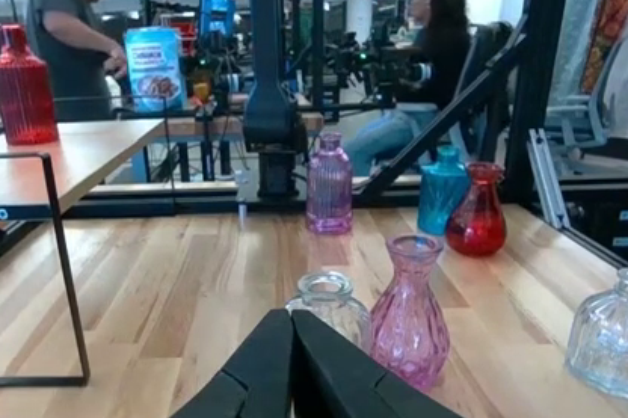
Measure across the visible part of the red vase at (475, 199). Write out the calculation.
Real span: about 10.8 cm
Edge pixels: (475, 163), (475, 255)
Span in the image = 255 - 163 = 92 px
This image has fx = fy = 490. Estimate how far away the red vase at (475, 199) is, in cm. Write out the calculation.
Distance = focal length * real span / span in the image = 490 * 10.8 / 92 = 57.5 cm
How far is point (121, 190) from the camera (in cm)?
81.3
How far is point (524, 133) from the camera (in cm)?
70.7
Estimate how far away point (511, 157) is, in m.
0.725
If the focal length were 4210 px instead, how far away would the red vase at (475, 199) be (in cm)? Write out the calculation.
Distance = focal length * real span / span in the image = 4210 * 10.8 / 92 = 494.2 cm
